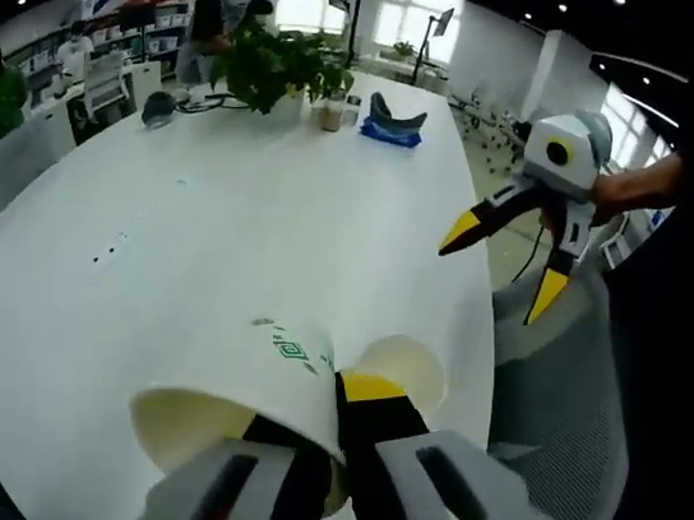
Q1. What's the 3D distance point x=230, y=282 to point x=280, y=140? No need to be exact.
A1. 0.43 meters

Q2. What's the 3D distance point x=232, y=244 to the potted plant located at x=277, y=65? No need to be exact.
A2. 0.43 meters

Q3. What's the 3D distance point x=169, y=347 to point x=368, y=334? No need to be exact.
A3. 0.24 meters

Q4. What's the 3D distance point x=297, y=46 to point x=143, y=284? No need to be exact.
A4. 0.60 meters

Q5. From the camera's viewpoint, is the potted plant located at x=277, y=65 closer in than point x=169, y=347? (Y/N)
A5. N

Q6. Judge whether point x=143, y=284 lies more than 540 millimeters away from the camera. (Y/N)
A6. N

